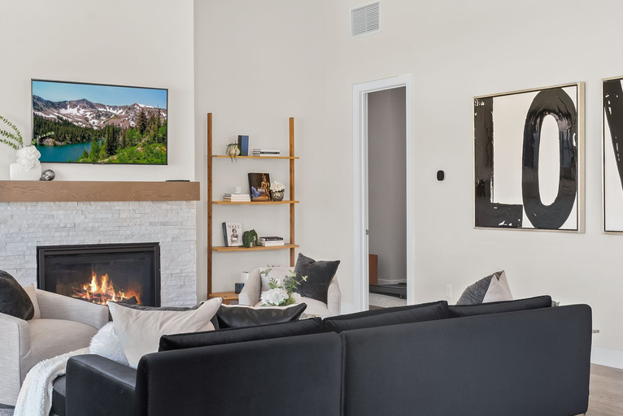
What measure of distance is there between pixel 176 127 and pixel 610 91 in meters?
3.67

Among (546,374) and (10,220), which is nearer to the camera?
(546,374)

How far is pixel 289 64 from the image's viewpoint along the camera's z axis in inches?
308

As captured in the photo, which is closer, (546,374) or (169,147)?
(546,374)

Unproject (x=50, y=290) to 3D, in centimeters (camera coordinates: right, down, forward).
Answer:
(-215, 68, 608)

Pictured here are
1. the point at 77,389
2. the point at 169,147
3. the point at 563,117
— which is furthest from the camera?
the point at 169,147

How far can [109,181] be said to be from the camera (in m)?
6.18

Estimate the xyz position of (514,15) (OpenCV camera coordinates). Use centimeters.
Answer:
(169, -161, 597)

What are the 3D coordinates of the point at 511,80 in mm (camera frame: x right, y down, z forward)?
(1679, -1073, 6008)

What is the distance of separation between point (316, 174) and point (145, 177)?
218cm

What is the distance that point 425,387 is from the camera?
124 inches

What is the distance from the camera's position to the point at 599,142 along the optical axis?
5322mm

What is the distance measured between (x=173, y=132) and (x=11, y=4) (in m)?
1.64

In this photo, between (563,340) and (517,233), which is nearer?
(563,340)

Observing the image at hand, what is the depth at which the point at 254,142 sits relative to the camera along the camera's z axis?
300 inches

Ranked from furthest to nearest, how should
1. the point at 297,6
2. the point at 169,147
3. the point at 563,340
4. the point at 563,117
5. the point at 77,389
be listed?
the point at 297,6, the point at 169,147, the point at 563,117, the point at 563,340, the point at 77,389

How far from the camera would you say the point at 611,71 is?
207 inches

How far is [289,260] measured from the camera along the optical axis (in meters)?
7.75

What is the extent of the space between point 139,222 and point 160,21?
5.92 ft

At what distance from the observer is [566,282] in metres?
5.60

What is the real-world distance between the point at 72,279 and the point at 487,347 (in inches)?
156

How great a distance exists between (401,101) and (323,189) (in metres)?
2.16

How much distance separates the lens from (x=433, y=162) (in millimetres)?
6750
